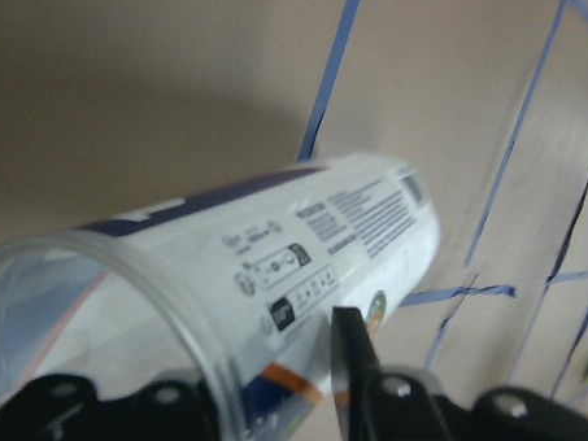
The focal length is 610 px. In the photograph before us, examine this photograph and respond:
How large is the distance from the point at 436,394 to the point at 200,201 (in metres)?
0.079

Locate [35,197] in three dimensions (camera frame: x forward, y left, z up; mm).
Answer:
(186, 81, 7)

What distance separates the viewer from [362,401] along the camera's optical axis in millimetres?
112

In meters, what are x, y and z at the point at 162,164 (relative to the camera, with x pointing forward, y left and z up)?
(0.218, 0.048, 0.021)

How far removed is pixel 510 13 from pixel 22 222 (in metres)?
0.311

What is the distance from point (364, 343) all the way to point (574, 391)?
895 mm

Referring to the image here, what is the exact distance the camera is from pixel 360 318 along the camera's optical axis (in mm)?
147

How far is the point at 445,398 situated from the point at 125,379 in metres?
0.096

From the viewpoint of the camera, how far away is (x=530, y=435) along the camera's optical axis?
105 mm

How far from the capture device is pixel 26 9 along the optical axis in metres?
0.163

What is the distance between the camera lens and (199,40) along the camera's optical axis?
209 millimetres

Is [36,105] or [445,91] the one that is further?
[445,91]

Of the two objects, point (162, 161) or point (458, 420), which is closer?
point (458, 420)

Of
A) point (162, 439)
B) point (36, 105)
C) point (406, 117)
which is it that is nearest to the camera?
point (162, 439)

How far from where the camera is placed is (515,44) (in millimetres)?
389

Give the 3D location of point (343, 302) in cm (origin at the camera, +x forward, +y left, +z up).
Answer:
(16.9, -1.3, -2.3)

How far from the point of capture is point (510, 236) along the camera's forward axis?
50.6 centimetres

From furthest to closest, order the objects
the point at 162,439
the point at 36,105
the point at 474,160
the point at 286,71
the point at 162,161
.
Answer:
the point at 474,160 > the point at 286,71 > the point at 162,161 > the point at 36,105 > the point at 162,439

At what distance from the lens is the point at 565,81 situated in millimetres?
473

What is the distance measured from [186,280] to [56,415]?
0.125 feet

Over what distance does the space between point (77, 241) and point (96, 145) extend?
0.078 m

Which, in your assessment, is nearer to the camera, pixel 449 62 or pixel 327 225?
pixel 327 225

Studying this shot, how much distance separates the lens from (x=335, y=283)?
6.59 inches
